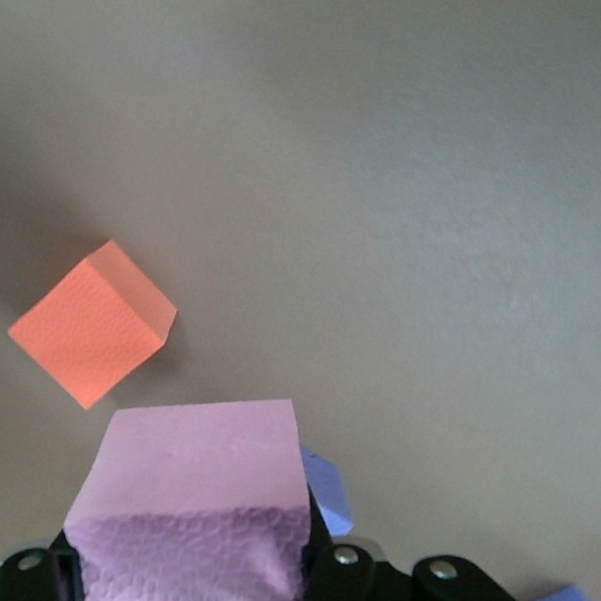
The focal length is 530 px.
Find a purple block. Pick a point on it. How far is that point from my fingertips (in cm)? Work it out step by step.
Where the fingertips would meet: at (202, 504), depth ≈ 16.4 cm
Purple block: at (186, 524), depth ≈ 12.1 cm
Ahead = object depth − fingertip depth = 12.1 − 16.4 = -4.3 cm
Right of the fingertips ≈ -0.1 cm
Down from the fingertips ≈ -1.1 cm
Distance = √(ahead² + right² + down²) = √((-4.3)² + (-0.1)² + (-1.1)²) = 4.4 cm
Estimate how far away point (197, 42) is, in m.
0.285
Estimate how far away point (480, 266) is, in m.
0.316
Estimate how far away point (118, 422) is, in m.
0.179
